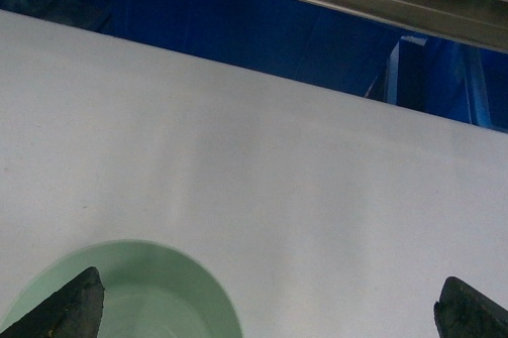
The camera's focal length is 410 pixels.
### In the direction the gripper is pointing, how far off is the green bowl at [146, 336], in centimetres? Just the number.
8.6

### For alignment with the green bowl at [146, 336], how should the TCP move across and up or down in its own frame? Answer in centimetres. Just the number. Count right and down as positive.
(-6.3, 12.3)

